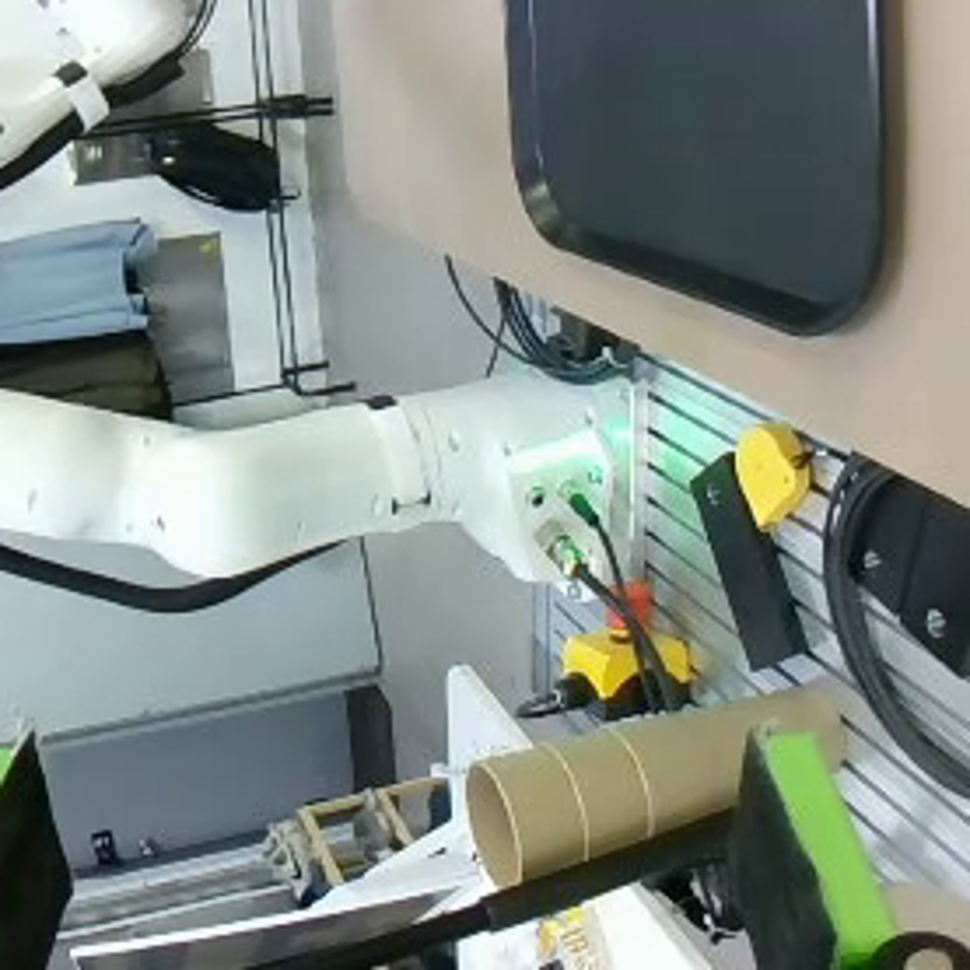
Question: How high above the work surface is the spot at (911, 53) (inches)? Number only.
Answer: 0.0

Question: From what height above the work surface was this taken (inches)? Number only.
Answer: 13.1

